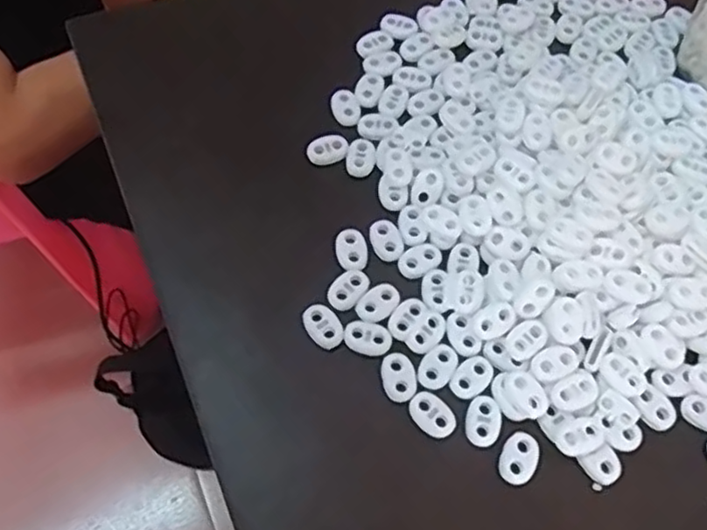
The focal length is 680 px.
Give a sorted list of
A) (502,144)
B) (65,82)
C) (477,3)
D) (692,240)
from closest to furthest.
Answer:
1. (692,240)
2. (502,144)
3. (477,3)
4. (65,82)

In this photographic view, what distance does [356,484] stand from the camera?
29.4 cm

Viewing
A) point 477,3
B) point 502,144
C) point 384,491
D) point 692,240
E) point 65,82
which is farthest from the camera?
point 65,82

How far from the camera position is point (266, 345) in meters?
0.32

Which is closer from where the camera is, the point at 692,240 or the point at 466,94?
the point at 692,240

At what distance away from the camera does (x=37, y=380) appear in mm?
1147

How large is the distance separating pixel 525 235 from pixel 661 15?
0.19 meters

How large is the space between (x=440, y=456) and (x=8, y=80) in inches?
17.83

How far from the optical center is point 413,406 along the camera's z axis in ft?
1.02

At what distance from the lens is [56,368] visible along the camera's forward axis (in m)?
1.14

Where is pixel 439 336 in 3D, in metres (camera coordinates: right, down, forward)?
(0.041, 0.034, 0.325)

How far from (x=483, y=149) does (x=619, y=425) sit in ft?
0.49

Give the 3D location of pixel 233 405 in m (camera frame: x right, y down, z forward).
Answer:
(-0.055, 0.064, 0.311)

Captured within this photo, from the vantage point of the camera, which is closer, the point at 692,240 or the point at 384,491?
the point at 384,491

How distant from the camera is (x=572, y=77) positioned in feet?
1.25

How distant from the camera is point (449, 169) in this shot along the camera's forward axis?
35.8 centimetres

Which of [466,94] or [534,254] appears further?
[466,94]

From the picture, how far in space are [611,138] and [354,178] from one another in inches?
5.35

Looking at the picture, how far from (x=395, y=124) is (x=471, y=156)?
0.05 m

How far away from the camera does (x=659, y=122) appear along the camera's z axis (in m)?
0.38

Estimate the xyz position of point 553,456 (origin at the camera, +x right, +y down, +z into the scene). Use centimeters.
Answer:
(8.9, 8.5, 30.3)

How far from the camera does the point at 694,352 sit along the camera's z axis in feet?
1.07

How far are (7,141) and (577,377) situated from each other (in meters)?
0.46
